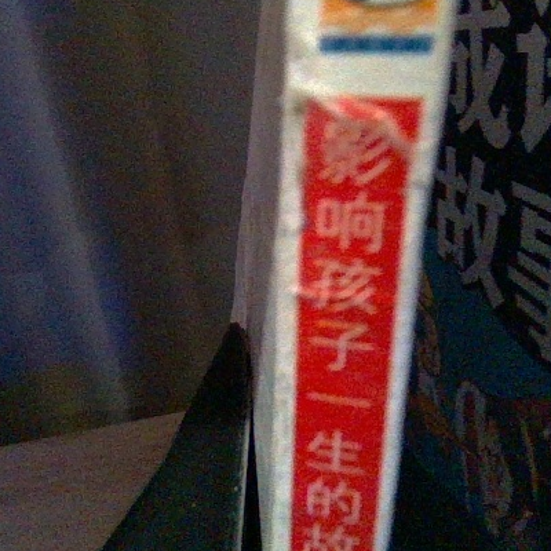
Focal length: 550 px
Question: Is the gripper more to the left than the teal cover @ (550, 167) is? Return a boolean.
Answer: True

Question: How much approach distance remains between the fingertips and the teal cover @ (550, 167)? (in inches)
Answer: 1.1 in along the approach axis.

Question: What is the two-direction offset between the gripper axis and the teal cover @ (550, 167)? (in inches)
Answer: It's 2.4 in to the right and 0.9 in up.

